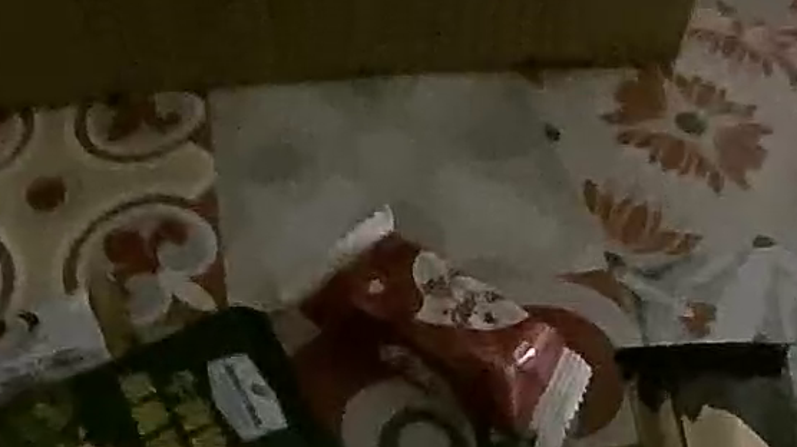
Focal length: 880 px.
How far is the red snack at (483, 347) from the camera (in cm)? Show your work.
Physical size ≈ 5.7 cm
Opposite edges: (339, 262), (579, 405)
Size in the image = √((579 − 339)² + (405 − 262)²) = 279 px
Depth = focal length × physical size ÷ size in the image = 880 × 5.7 ÷ 279 = 18.0 cm
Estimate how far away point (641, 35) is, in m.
0.241
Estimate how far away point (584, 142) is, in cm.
23.2
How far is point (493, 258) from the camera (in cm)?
20.6
